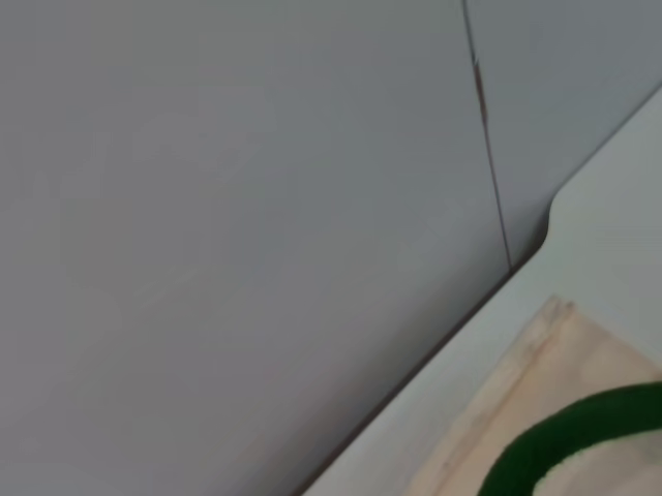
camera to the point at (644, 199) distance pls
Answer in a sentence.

The camera's distance to the point at (644, 199) comes out to 18.0 inches.

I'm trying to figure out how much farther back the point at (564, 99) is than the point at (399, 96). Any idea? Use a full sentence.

The point at (564, 99) is farther from the camera than the point at (399, 96) by 3.8 inches.

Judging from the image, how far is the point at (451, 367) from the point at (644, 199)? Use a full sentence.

Measured point to point, the point at (451, 367) and the point at (644, 199) are 7.3 inches apart.

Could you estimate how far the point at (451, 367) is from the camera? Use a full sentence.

From the lens, the point at (451, 367) is about 17.1 inches away.

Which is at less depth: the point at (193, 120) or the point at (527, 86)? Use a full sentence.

Comparing the point at (193, 120) and the point at (527, 86), the smaller distance from the camera belongs to the point at (193, 120).

